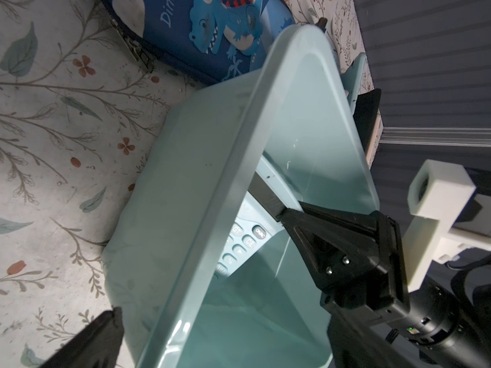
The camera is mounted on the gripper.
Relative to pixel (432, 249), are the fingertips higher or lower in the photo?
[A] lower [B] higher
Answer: A
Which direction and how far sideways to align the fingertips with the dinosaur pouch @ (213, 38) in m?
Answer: 0.008 m left
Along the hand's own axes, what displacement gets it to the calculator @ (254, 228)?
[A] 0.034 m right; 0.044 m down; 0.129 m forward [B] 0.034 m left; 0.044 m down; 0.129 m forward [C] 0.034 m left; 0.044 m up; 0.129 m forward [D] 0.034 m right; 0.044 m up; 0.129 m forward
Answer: A
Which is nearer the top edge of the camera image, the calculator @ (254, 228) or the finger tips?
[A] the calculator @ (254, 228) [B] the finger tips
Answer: A
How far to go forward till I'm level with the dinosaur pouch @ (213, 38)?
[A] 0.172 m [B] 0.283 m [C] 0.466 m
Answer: A
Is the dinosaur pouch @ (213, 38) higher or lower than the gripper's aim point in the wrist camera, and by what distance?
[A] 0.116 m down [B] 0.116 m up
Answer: B
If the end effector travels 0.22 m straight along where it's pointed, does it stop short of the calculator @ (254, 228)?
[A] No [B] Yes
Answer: A
